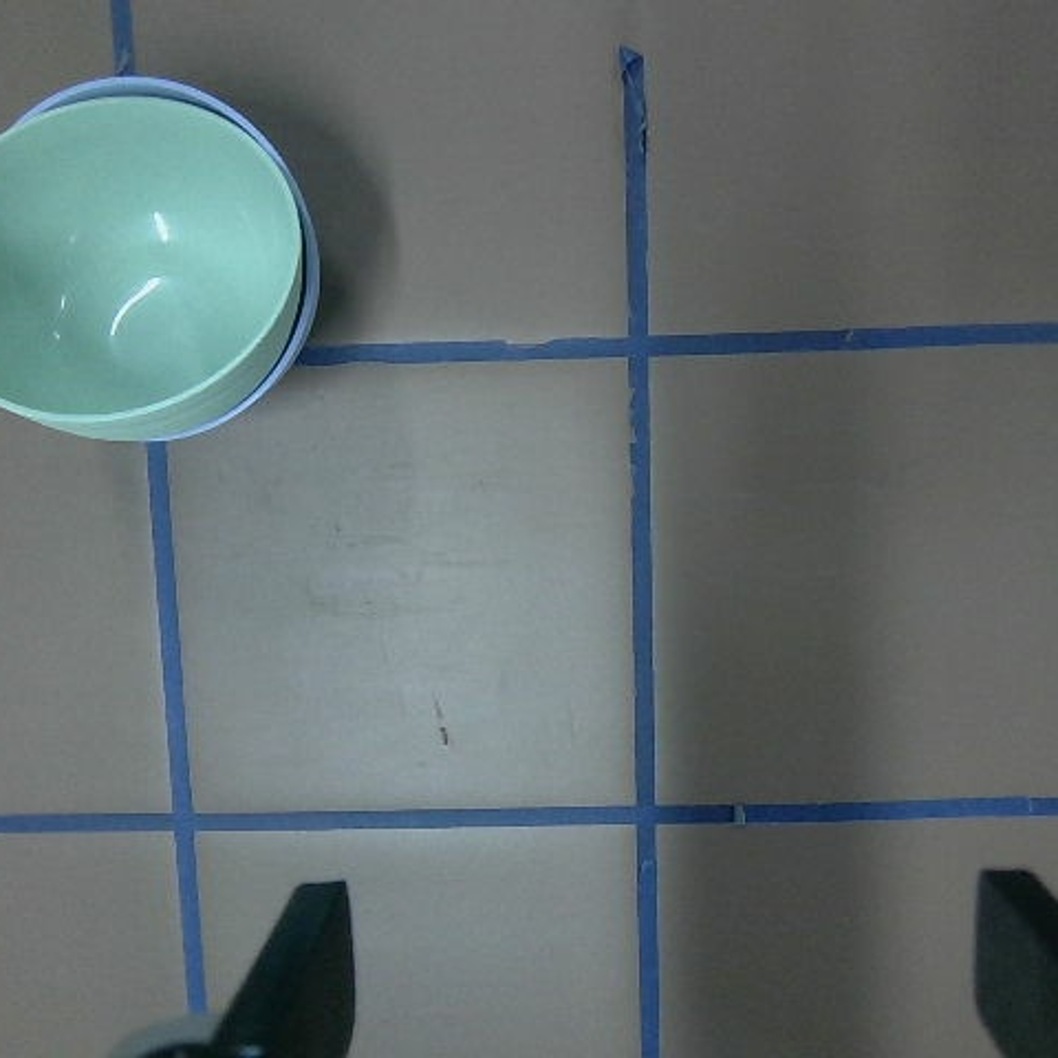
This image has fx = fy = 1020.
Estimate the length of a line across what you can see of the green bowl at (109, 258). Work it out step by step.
True span ≈ 14.2 cm
Edge pixels: (108, 100), (108, 437)
Span in pixels = 437 - 100 = 337 px
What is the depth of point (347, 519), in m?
0.51
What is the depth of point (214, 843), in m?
0.54
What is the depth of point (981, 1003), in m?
0.14
